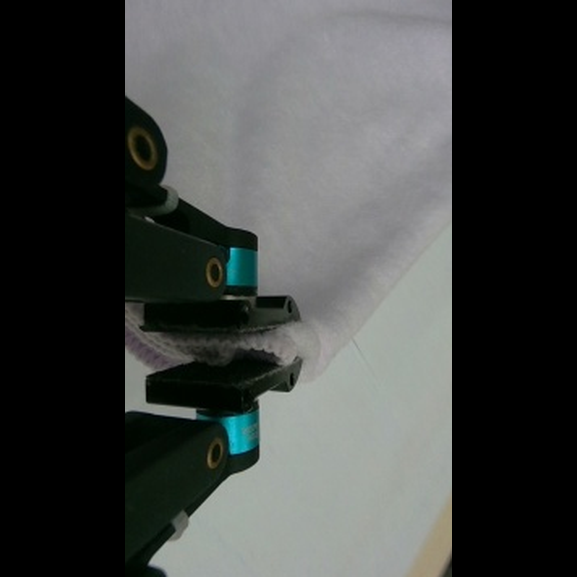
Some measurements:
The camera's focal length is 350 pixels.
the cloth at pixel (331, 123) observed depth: 22.1 cm
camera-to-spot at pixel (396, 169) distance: 23.2 cm
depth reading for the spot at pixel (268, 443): 19.7 cm
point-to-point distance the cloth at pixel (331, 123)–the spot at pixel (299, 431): 18.9 cm
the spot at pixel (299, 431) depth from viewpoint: 20.9 cm
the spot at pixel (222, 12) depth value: 19.2 cm
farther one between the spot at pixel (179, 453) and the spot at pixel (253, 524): the spot at pixel (253, 524)
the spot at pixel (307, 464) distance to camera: 21.1 cm
